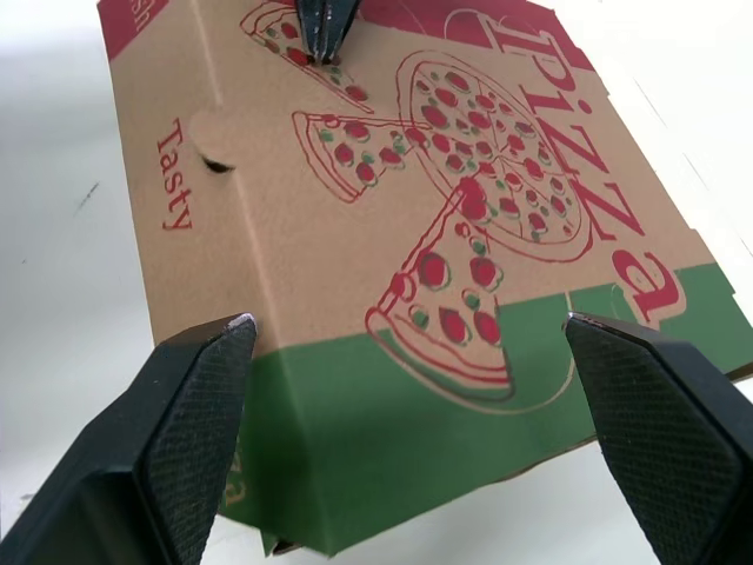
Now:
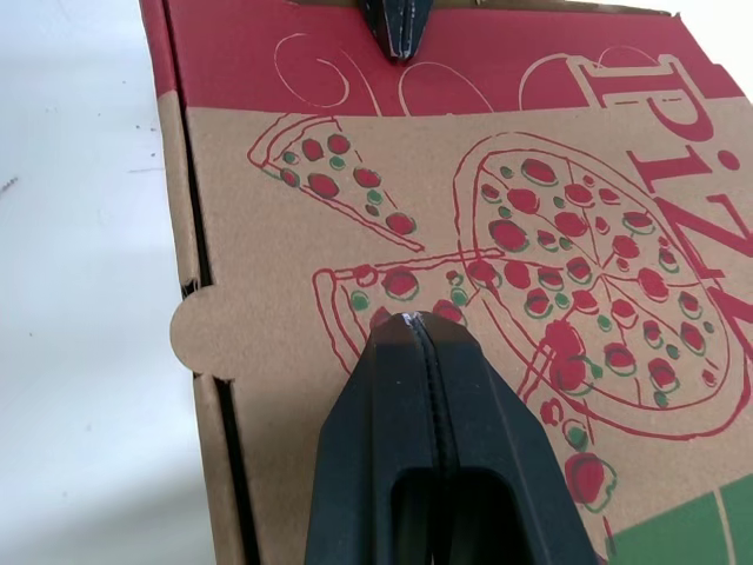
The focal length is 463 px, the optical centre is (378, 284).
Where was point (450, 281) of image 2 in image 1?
[392, 137]
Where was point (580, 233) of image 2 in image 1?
[485, 127]
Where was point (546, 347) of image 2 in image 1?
[460, 191]
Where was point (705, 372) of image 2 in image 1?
[565, 227]
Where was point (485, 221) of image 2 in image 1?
[418, 104]
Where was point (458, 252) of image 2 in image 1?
[399, 120]
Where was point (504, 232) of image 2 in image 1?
[432, 114]
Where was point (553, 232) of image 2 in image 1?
[467, 122]
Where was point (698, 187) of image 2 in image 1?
[564, 118]
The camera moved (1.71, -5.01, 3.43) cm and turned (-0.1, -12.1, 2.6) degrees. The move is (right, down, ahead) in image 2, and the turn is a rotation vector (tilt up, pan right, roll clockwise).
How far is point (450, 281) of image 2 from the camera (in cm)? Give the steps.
Same point in image 1: (392, 137)
Lens distortion: small
With the camera's turn undone = (392, 137) rotated by (0.1, 12.1, -2.6) degrees = (485, 129)
Shift in y = 129 - 281 = -152 px
Pixels from centre = 129 - 284 = -155 px
Depth = (focal length * move down - pixels from centre * move ahead) / shift = (463 * (-5.01) - (-155) * 3.43) / (-152) = (-2319.63 - (-531.65)) / (-152) = -1787.98 / (-152) = 11.8 cm
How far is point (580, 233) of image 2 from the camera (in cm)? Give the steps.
Same point in image 1: (485, 127)
Lens distortion: small
With the camera's turn undone = (485, 127) rotated by (0.1, 12.1, -2.6) degrees = (587, 107)
Shift in y = 107 - 233 = -126 px
Pixels from centre = 107 - 284 = -177 px
Depth = (focal length * move down - pixels from centre * move ahead) / shift = (463 * (-5.01) - (-177) * 3.43) / (-126) = (-2319.63 - (-607.11)) / (-126) = -1712.52 / (-126) = 13.6 cm
